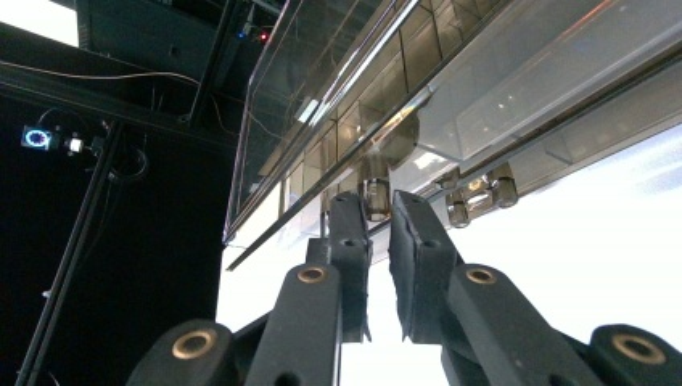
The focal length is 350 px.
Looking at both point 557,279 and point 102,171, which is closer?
point 557,279

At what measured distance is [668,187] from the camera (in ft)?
0.365

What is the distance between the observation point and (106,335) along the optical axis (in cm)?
100.5

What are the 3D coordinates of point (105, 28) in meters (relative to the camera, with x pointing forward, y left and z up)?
(1.097, 0.744, 0.521)

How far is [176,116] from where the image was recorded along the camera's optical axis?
4.150 feet

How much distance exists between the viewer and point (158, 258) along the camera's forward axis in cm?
116.3

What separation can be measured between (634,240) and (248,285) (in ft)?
1.583

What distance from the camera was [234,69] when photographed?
1.237 metres

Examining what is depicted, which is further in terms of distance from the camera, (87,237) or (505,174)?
(87,237)

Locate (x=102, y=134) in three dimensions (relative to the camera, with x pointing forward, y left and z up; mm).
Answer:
(1174, 806, 198)

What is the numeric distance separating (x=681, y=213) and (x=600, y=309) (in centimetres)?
4.0

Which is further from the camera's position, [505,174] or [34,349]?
[34,349]

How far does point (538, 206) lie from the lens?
0.486 feet

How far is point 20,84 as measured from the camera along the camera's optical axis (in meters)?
1.026

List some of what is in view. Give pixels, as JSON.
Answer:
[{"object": "box", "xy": [515, 89]}]

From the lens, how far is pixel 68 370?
93.7 centimetres

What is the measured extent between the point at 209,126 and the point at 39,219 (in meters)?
0.594

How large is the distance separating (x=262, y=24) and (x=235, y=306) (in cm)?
108.8
